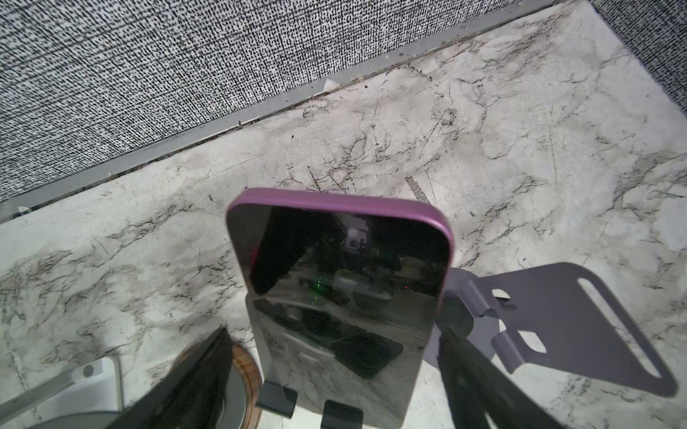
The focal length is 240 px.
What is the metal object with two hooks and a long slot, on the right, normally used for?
It is normally used to prop up a device such as a phone or tablet.

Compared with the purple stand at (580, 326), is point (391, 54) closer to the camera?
no

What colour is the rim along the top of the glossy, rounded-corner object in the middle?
Pinkish purple

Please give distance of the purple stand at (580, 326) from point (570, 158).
20.6 cm

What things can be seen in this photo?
A phone-like device, a metal stand, a round object with a brown rim, a marble-patterned surface, a speckled fabric panel and gripper fingers

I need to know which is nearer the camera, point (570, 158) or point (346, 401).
point (346, 401)

